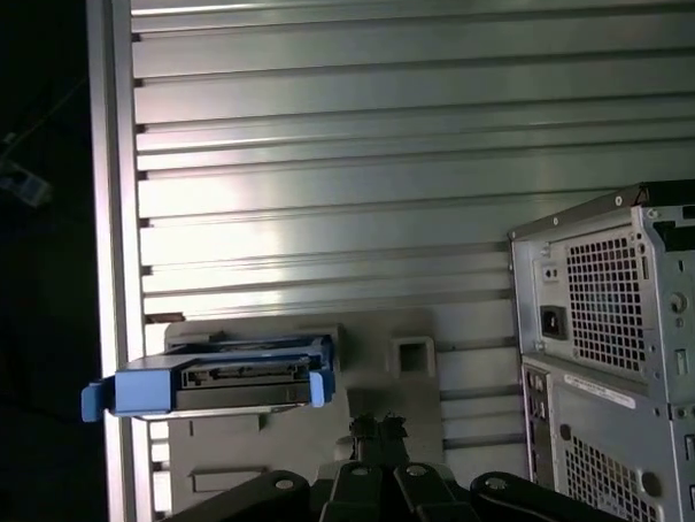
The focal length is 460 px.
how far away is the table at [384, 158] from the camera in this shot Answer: 0.383 m
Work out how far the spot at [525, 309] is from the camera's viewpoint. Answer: 0.364 m
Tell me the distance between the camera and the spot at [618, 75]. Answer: 0.391 m
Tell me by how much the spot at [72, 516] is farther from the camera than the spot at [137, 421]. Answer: 0.796 m
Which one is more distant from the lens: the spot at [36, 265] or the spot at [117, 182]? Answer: the spot at [36, 265]
